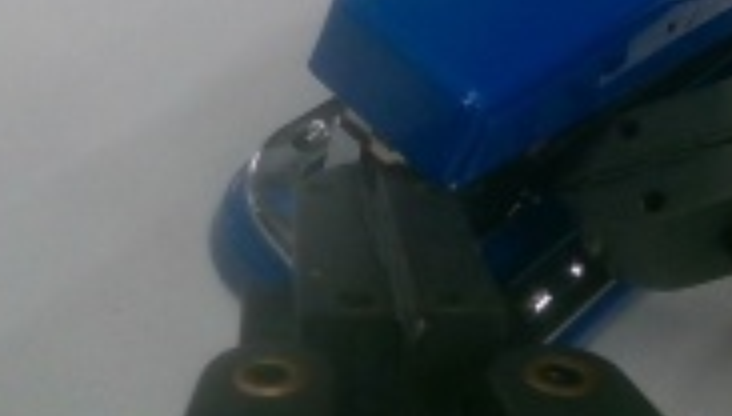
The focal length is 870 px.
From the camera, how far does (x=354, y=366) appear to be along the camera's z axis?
2.93 inches

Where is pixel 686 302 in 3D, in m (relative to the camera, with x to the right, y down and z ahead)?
(0.054, 0.016, 0.156)

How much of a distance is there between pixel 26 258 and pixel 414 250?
0.277 ft

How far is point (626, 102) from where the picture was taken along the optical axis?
0.112 meters

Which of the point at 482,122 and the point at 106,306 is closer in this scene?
the point at 482,122

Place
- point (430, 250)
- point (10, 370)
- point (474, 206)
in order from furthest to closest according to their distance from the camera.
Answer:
1. point (10, 370)
2. point (474, 206)
3. point (430, 250)

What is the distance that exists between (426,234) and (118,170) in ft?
0.281

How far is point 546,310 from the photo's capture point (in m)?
0.116

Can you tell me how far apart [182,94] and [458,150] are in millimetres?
93

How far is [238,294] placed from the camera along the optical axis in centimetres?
14.1

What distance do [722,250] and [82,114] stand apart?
0.110m

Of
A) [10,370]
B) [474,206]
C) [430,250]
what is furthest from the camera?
[10,370]

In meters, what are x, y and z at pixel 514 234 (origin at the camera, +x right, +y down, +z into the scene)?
(0.019, 0.003, 0.115)

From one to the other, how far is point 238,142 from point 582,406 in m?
0.105

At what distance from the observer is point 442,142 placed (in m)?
0.085

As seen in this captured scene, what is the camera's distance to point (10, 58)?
0.163 m

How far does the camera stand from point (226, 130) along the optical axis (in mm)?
161

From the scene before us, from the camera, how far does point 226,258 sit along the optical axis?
5.52 inches

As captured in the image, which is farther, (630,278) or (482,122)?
(630,278)

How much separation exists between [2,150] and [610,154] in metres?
0.104

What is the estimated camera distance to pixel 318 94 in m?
0.171

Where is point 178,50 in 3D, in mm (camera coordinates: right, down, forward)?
(-38, -32, 172)

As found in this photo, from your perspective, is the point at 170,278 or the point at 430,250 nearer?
the point at 430,250
